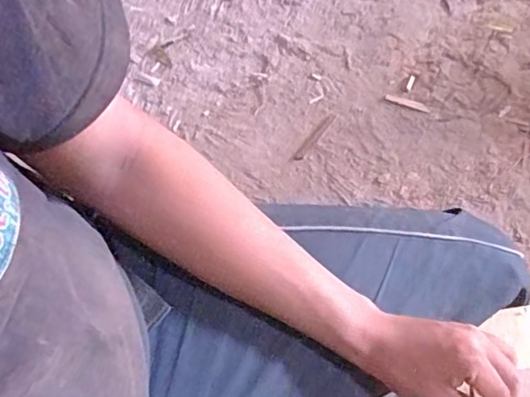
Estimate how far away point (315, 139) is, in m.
1.202
